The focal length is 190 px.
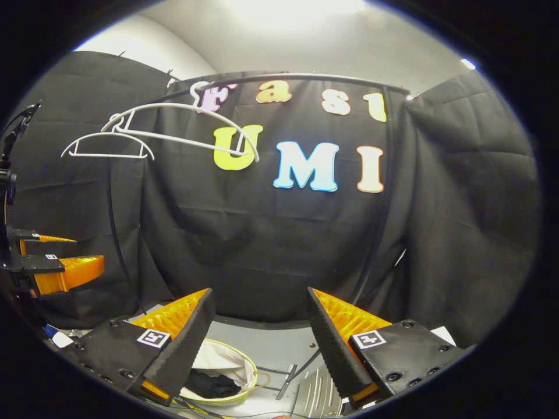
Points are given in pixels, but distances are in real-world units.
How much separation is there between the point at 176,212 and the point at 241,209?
0.409m

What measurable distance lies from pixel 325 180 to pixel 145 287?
56.17 inches

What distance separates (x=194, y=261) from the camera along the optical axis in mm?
1020

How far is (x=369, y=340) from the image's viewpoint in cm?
5.9

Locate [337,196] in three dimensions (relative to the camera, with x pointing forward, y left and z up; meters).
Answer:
(0.950, -0.306, 0.075)

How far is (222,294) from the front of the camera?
1.040 meters

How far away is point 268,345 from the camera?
84.4 cm

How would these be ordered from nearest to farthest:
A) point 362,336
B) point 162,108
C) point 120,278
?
1. point 362,336
2. point 120,278
3. point 162,108

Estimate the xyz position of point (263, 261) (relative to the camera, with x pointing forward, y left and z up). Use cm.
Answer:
(100.7, 8.6, -32.7)

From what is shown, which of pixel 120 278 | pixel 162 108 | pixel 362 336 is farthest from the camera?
pixel 162 108

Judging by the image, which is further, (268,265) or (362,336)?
(268,265)

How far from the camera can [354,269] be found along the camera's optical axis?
97.6cm

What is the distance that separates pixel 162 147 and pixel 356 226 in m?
1.285

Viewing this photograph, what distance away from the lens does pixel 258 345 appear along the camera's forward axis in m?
0.833

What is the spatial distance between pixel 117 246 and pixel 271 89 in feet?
4.243

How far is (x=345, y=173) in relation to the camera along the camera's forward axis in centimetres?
93.7

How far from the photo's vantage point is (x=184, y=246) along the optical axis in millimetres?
1009

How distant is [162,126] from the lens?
0.962 meters

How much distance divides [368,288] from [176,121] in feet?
5.818

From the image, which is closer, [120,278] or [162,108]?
[120,278]

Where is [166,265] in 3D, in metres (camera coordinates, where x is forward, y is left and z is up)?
(1.023, 0.743, -0.419)

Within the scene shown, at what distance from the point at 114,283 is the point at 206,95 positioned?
1.536 m
